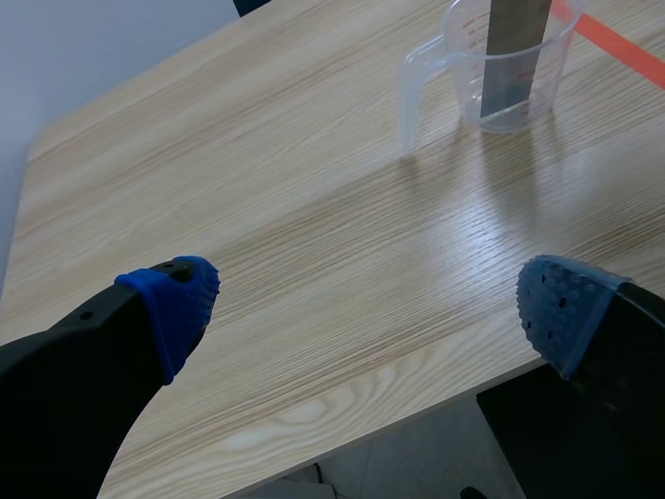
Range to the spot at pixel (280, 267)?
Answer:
34.5 cm
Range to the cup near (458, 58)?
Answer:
28.2 cm
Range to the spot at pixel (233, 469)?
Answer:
27.5 cm
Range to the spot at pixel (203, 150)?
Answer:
46.1 cm
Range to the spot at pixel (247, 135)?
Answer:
44.8 cm
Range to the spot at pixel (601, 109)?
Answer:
31.9 cm
